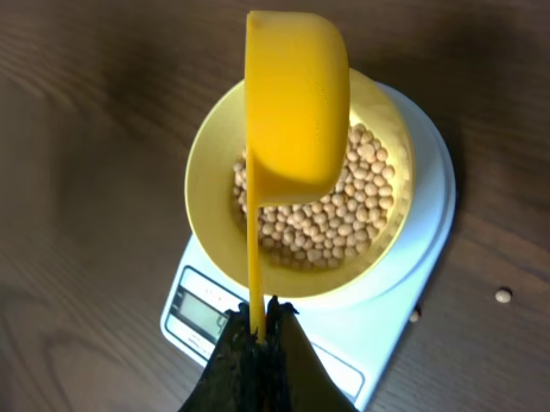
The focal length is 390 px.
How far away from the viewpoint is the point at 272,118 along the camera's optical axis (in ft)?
0.318

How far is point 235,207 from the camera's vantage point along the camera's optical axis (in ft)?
0.761

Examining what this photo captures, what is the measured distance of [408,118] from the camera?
0.215 metres

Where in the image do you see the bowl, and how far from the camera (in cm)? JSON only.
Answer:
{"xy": [216, 217], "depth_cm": 21.9}

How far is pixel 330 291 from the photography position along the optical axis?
17.5 cm

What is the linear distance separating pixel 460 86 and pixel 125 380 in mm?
332

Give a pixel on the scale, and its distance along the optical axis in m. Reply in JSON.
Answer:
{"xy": [379, 330], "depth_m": 0.224}

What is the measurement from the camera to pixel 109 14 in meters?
0.374

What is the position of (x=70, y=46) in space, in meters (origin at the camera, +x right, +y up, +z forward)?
(-0.216, 0.169, 0.391)

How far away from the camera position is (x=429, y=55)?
9.96 inches

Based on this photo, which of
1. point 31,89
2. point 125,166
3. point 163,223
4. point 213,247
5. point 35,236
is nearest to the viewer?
point 213,247

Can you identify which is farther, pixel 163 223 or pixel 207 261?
pixel 163 223

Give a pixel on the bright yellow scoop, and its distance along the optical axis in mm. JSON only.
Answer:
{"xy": [296, 105], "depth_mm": 98}

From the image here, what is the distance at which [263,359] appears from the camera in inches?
2.79

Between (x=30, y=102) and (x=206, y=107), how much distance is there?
0.234m

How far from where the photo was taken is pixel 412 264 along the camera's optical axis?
0.209m

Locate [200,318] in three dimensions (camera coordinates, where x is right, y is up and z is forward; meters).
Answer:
(-0.054, -0.081, 0.273)

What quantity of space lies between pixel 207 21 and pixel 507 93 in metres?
0.234

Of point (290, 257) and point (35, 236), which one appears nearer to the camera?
point (290, 257)

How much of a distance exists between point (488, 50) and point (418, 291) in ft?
0.499
